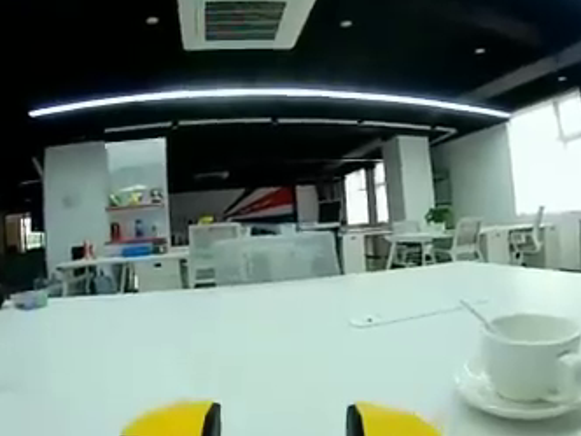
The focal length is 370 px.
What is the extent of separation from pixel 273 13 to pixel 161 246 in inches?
100.84

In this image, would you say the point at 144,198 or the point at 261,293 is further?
the point at 144,198

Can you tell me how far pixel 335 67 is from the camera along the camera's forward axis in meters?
3.610

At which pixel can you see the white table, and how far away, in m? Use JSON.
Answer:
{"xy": [263, 354], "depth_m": 0.482}

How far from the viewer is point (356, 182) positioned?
5.679 meters

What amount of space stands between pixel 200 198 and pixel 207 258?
2.252 m

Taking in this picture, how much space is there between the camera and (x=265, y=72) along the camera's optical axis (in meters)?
3.598

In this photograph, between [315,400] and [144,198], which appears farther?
[144,198]

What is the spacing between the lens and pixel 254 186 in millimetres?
5315

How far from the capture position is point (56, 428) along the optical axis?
10.00 inches

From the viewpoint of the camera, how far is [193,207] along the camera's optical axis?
509.2cm

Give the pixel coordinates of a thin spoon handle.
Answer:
(482,319)

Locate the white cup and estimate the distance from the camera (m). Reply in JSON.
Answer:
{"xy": [531, 354], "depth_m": 0.234}

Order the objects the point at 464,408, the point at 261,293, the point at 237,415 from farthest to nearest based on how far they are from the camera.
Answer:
the point at 261,293
the point at 237,415
the point at 464,408

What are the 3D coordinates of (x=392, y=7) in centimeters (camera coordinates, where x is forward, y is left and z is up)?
(254.6, -83.1, 168.8)

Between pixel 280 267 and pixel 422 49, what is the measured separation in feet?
9.889

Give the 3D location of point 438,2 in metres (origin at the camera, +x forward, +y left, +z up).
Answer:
(2.419, -1.188, 1.724)

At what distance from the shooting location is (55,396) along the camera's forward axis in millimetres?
319

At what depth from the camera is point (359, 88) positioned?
421.2cm

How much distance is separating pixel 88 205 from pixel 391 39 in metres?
4.416
